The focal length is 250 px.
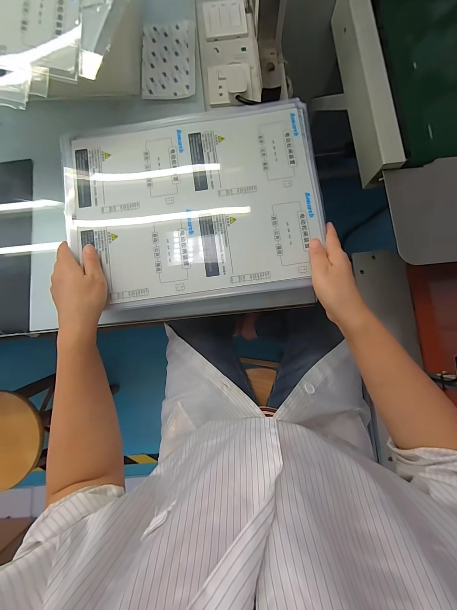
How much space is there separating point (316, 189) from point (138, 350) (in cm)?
121.5

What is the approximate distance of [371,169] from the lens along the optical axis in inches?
18.37

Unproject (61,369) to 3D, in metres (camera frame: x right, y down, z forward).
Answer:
(-0.215, 0.084, 0.325)

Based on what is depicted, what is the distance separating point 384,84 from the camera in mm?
447

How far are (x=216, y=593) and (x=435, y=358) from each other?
59.2 centimetres

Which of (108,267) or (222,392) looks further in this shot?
(222,392)

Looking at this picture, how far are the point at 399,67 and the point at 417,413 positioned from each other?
61.3 cm

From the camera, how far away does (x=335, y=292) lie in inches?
11.70

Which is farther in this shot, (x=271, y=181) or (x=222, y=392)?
(x=222, y=392)

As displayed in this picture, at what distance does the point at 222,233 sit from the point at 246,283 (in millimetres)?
84

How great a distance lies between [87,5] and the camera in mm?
323

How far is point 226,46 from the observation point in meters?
0.52

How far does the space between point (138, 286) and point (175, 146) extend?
23.1 centimetres

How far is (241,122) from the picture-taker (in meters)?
0.39

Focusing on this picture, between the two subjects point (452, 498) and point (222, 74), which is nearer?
point (452, 498)

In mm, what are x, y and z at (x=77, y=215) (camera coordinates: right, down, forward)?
(-231, -137, 382)

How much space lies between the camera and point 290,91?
0.54 meters

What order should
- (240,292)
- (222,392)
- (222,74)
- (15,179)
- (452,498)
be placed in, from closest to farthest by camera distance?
(452,498)
(240,292)
(222,392)
(222,74)
(15,179)

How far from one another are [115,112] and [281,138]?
0.37m

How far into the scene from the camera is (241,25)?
51.7 centimetres

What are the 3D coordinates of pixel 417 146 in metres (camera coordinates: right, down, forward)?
(0.349, -0.292, 0.447)

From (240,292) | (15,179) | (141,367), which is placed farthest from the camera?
(141,367)

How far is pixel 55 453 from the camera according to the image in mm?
308
